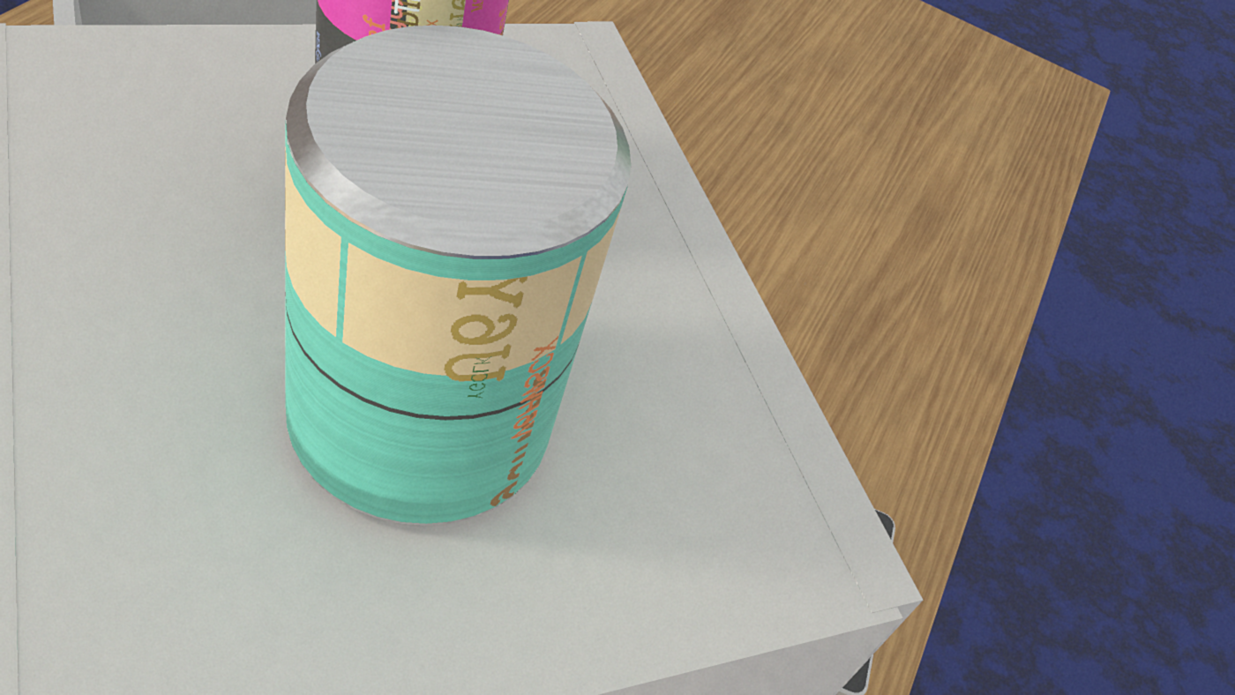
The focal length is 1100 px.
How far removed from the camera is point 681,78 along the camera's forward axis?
3.489ft

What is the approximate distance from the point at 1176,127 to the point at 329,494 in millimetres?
3208

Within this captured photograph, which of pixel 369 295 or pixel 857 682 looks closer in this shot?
pixel 369 295

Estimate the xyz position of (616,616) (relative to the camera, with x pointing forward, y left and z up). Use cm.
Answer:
(28.9, 0.0, -7.1)

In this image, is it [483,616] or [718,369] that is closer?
[483,616]

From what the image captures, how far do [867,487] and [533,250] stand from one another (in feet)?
2.018

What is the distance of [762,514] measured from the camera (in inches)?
12.65

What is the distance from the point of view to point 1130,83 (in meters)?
3.098

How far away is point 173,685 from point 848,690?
0.503m

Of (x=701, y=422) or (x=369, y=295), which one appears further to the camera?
(x=701, y=422)

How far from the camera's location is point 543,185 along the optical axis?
226 millimetres

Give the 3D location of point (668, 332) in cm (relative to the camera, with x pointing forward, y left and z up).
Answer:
(36.0, -1.7, 0.5)

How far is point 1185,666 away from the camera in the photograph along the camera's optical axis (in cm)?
184.6

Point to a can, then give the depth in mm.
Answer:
(439,264), 215 mm

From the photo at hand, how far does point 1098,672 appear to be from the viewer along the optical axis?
5.903 ft

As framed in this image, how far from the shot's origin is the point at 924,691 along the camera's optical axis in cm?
170.4

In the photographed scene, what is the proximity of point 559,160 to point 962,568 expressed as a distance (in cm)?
179.7

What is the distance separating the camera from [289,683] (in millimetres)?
259
